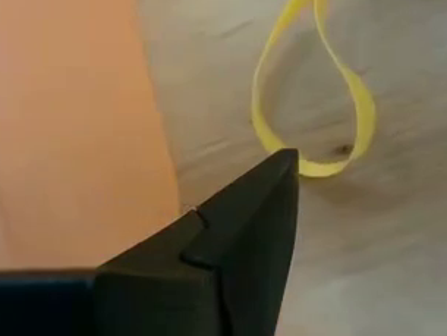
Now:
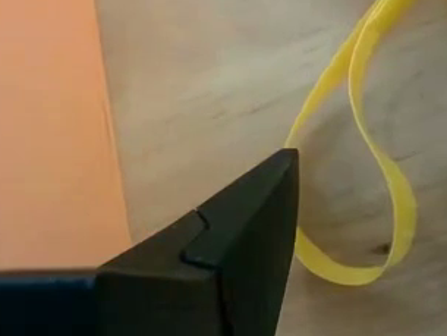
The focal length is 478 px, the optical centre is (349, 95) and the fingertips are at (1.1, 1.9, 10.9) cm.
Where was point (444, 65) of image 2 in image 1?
out of view
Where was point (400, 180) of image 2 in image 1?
[363, 91]
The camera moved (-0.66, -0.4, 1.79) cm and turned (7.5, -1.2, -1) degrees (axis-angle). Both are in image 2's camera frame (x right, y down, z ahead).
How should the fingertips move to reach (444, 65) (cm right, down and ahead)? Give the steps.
Match in image 1: out of view, so can't triangulate
Estimated depth: about 11.3 cm
Right of the camera = (x - centre x) * depth / focal length = (444 - 349) * 11.3 / 478 = 2.2 cm
Down from the camera = (y - centre y) * depth / focal length = (65 - 95) * 11.3 / 478 = -0.7 cm
Offset = (right, down, depth) - fingertips = (2.2, -0.7, 11.3) - (1.1, 1.9, 10.9) = (1.1, -2.6, 0.4) cm
Between the fingers? no
